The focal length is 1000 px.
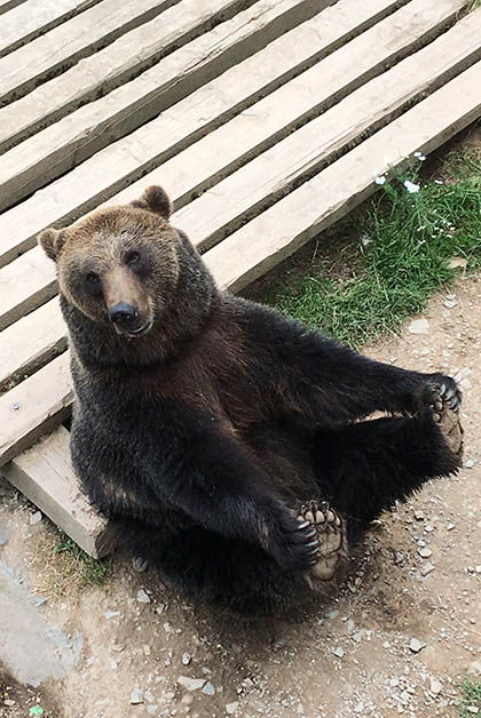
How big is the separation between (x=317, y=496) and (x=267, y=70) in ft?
9.66

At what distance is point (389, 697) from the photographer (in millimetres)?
3871

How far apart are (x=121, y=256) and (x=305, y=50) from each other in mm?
2820

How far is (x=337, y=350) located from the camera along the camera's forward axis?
417cm

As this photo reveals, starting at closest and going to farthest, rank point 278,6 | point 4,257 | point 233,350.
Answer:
point 233,350 < point 4,257 < point 278,6

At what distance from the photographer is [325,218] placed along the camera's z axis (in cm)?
532

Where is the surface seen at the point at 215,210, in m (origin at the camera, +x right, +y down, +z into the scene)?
(-0.13, -0.79, 5.33)

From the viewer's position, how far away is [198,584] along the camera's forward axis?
4.00 m

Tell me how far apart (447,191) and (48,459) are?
276 centimetres

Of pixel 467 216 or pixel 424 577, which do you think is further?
pixel 467 216

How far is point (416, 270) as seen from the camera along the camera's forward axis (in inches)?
215

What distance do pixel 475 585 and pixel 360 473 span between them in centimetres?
70

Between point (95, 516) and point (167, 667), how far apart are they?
709 millimetres

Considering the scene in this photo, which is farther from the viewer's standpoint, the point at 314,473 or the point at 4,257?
the point at 4,257

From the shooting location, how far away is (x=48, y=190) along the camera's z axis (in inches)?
214

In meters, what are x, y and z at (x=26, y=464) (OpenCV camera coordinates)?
(-0.98, 0.49, 4.60)

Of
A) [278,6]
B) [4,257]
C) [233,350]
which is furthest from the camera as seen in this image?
[278,6]

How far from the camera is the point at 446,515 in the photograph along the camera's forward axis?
4426 millimetres

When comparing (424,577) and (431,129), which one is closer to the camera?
(424,577)

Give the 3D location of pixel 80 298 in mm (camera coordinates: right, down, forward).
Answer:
(-609, -229, 3816)

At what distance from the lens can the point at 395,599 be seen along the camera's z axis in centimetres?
417

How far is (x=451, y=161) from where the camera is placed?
5941 millimetres

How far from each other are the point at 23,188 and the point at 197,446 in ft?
7.99
